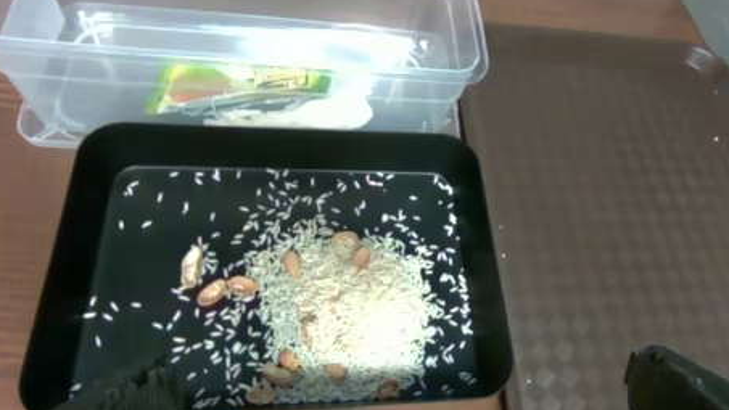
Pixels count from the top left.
I need the actual distance from the spot at pixel (181, 238) to the spot at pixel (277, 270), not the on-screen one. Give it in inches. Format: JSON

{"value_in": 2.7}

Which lies at the greater depth: the spot at pixel (63, 66) or the spot at pixel (353, 238)? Format: JSON

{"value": "spot at pixel (353, 238)"}

Camera distance of the spot at pixel (676, 131) (inches)? Format: JSON

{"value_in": 18.5}

distance camera the spot at pixel (26, 65)
Give it in inches. Format: JSON

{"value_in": 12.6}

Range to the spot at pixel (181, 238) (inches)? Format: JSON

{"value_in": 14.3}

Give me the range from the camera to the spot at pixel (277, 270). Give it in inches. Format: JSON

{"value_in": 14.2}

The spot at pixel (340, 68) and the spot at pixel (63, 66): distance (inches)? Format: JSON

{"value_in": 6.5}

